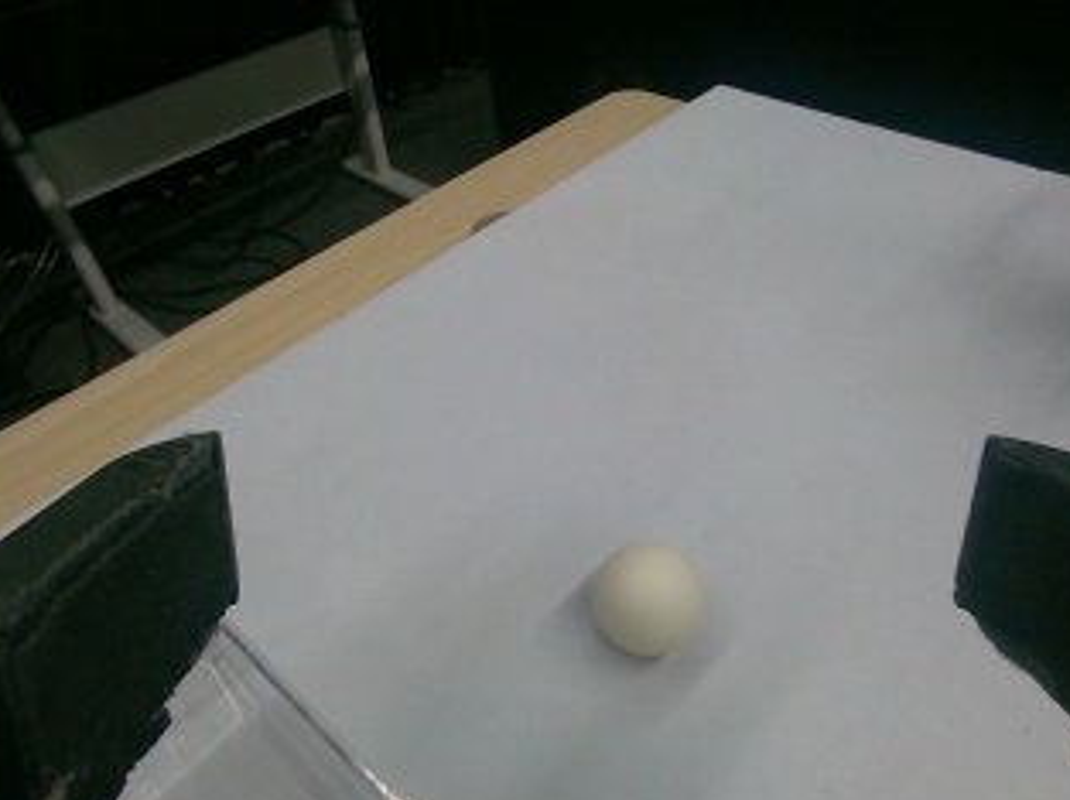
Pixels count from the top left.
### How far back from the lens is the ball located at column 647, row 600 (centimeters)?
25.0 cm

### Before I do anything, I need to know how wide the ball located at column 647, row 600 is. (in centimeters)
4.1 cm

